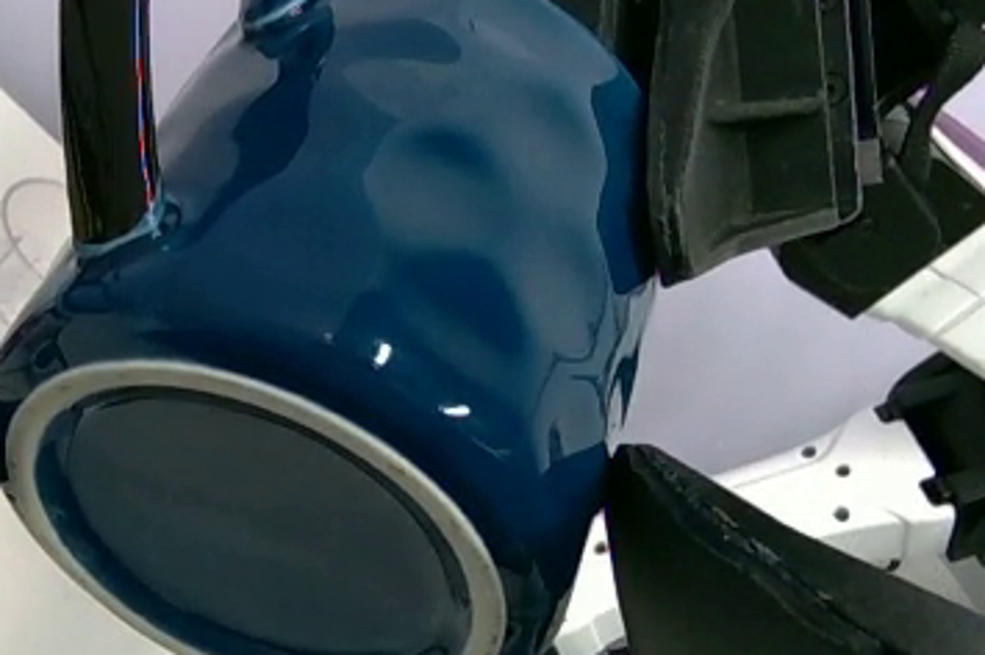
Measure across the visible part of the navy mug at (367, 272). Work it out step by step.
Physical size ≈ 7.6 cm
Endpoints: (73, 218), (641, 323)
Size in the image = √((641 − 73)² + (323 − 218)²) = 578 px
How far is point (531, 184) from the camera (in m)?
0.137
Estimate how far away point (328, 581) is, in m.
0.136
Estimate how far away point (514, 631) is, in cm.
13.1
